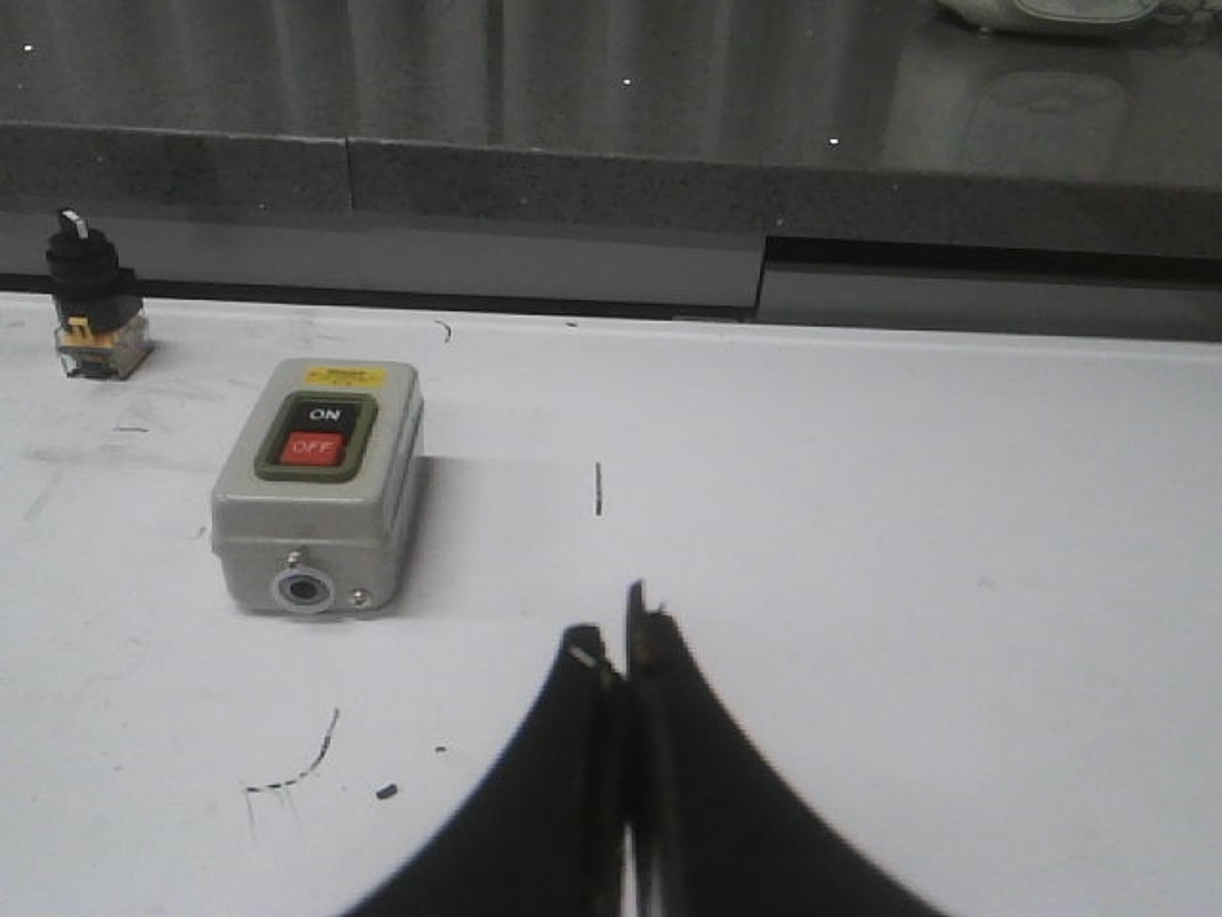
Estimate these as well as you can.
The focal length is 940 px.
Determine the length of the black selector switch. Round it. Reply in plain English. Physically, the black selector switch is about 7 centimeters in length.
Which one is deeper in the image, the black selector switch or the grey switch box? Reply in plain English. Between the grey switch box and the black selector switch, the object deeper in the scene is the black selector switch.
